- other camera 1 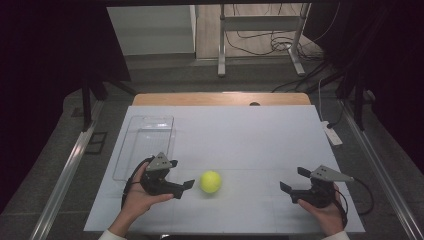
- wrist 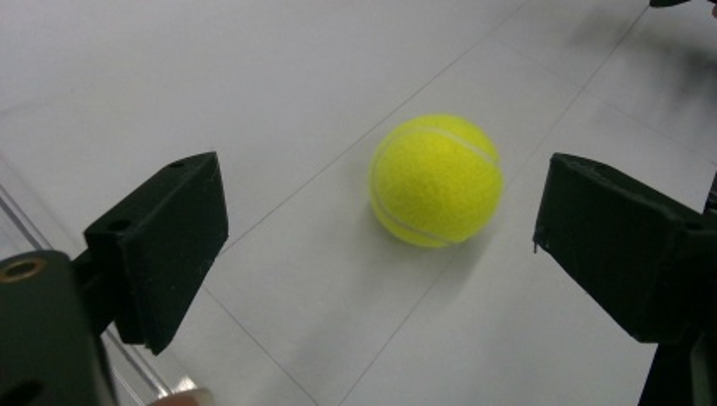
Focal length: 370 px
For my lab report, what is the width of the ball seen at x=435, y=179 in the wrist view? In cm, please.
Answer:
About 6.3 cm.
